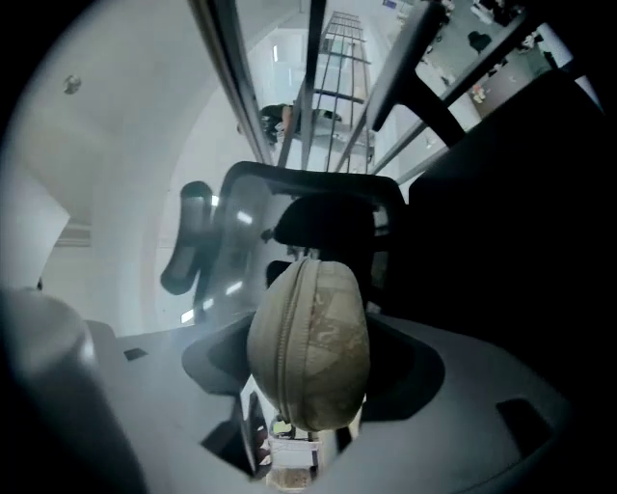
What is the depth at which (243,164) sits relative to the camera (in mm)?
421

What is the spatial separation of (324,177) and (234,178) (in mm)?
298

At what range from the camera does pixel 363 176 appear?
34.6cm

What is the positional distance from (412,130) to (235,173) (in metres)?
0.616

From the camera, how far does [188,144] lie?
4.719 ft

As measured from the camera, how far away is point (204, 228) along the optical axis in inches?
16.91

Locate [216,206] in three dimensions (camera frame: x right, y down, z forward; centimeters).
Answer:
(-31.0, -12.7, 43.3)

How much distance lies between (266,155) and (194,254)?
1.766ft

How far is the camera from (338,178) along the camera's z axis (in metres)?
0.355

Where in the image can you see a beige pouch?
(311,347)

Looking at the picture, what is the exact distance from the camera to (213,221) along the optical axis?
0.433 metres

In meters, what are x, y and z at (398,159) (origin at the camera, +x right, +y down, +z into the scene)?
(0.661, -0.626, 0.884)

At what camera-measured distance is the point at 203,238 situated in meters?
0.428

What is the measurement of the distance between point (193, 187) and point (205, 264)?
0.271 metres

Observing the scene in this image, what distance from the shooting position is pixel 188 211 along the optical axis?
422mm
